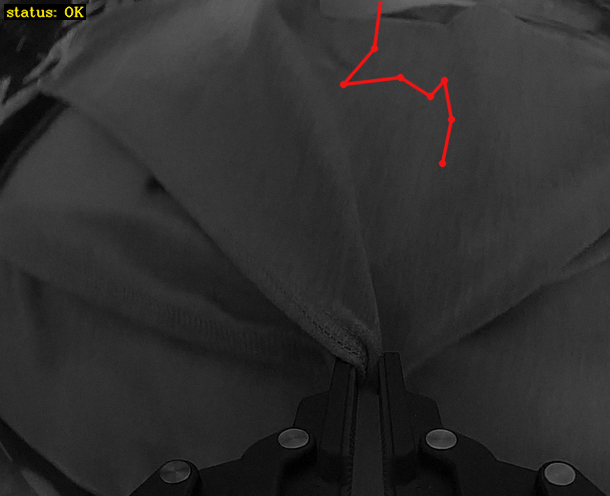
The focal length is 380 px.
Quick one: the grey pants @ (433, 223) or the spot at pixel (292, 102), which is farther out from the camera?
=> the spot at pixel (292, 102)
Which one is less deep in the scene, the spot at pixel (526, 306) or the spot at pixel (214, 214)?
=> the spot at pixel (526, 306)
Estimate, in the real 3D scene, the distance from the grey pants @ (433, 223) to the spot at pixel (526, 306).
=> approximately 49 mm
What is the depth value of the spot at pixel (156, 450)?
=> approximately 131 mm
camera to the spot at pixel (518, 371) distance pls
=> approximately 118 mm
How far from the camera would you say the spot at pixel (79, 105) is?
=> approximately 229 mm
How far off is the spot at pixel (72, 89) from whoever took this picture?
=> approximately 239 mm
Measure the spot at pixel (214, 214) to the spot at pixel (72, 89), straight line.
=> approximately 198 mm
